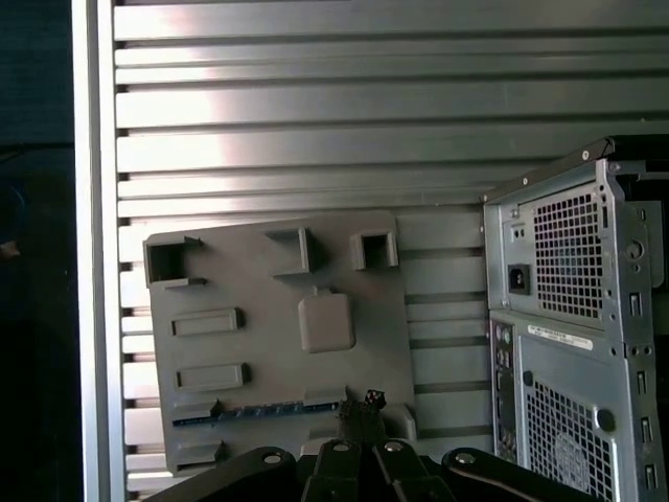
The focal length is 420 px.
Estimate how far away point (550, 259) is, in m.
0.283
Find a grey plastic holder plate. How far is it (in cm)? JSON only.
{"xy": [233, 347], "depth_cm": 35.2}
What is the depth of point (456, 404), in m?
0.364
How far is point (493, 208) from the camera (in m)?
0.358
